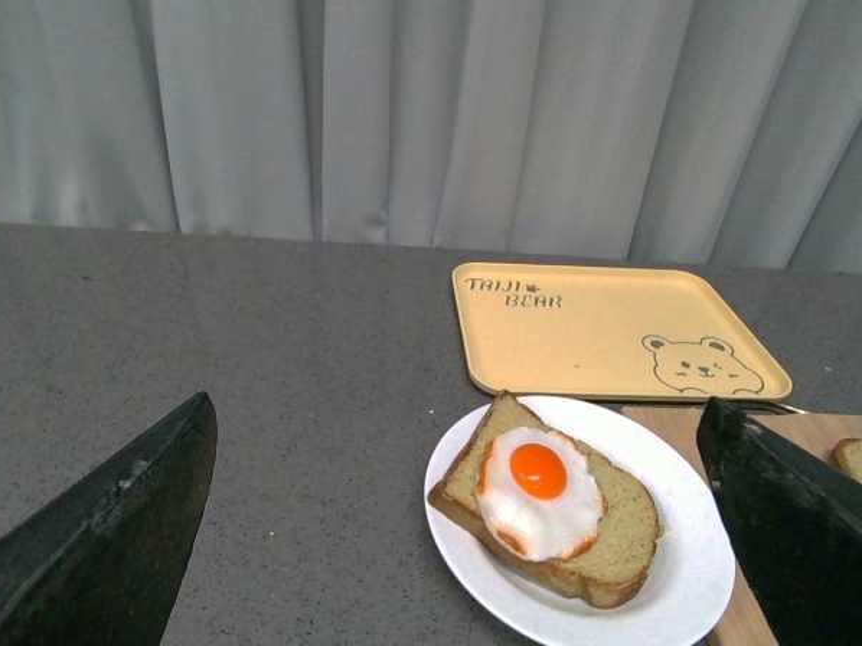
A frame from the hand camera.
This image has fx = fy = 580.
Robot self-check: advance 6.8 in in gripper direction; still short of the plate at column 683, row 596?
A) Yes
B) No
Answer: B)
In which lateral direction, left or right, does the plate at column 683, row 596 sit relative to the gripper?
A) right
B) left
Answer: A)
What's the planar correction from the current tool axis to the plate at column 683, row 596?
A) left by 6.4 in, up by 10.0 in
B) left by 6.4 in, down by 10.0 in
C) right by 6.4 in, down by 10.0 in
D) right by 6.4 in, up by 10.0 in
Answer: C)
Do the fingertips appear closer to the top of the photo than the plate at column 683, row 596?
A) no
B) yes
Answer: B)
